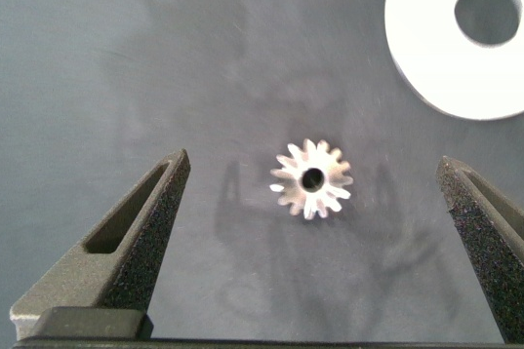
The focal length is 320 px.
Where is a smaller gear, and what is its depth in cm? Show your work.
Pixel: (311, 176)
Edge pixels: (309, 219), (314, 144)
Span in pixels = sqrt((314 - 309)**2 + (219 - 144)**2) = 75 px
Real span ~ 4.7 cm
Depth = focal length * real span / span in pixels = 320 * 4.7 / 75 = 20.1 cm
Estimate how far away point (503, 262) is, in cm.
8.5
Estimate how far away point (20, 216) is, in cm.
22.7
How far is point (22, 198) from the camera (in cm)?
22.6
